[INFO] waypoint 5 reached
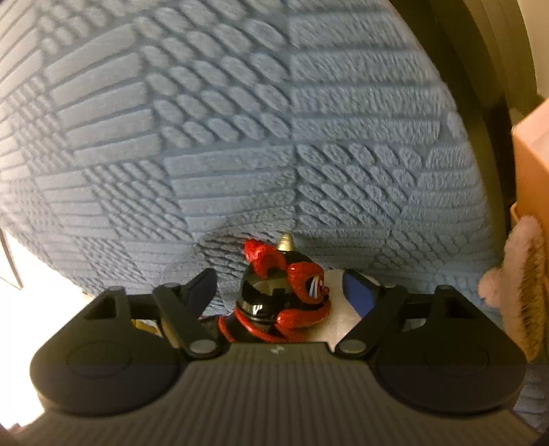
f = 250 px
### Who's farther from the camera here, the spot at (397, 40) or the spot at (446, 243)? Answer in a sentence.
The spot at (446, 243) is farther.

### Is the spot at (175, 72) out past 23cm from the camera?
no

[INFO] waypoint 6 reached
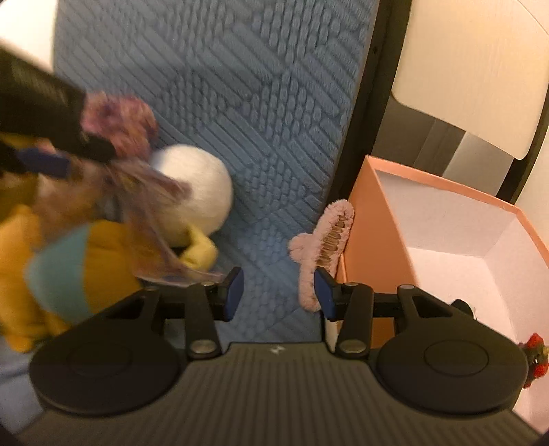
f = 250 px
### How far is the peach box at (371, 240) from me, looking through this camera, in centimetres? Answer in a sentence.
It's about 18.7cm away.

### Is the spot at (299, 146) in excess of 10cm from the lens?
yes

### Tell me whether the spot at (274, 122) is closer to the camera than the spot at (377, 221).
no

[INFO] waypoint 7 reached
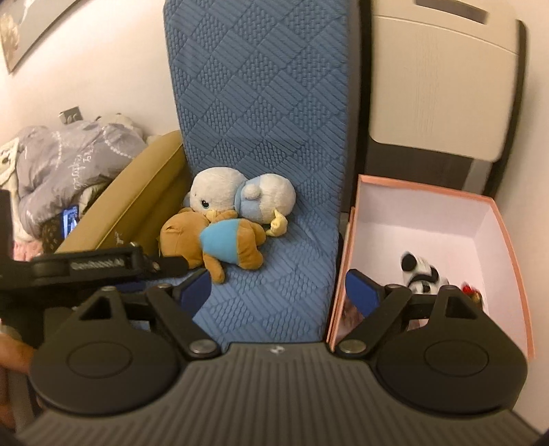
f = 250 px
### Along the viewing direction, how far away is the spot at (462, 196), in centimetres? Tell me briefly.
39.9cm.

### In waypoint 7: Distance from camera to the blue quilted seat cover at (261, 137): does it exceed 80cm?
no

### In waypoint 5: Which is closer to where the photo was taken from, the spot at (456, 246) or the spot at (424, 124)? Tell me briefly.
Closer: the spot at (424, 124)

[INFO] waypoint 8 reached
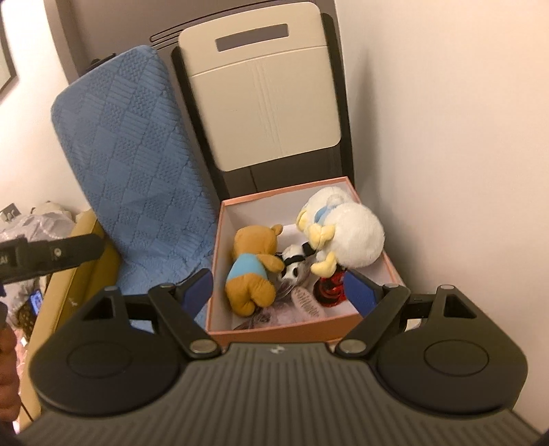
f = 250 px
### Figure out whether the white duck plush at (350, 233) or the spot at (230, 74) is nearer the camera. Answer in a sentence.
The white duck plush at (350, 233) is nearer.

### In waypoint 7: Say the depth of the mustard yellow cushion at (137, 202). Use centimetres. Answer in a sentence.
I'd estimate 44.4cm.

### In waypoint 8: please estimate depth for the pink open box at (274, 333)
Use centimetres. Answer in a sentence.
The depth is 32.6cm.

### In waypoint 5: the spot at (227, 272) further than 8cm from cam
yes

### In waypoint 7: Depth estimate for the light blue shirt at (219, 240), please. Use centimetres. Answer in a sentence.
It's 43.6cm away.

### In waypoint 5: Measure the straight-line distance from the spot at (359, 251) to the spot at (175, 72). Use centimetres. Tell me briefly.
About 15.1cm, straight-line.

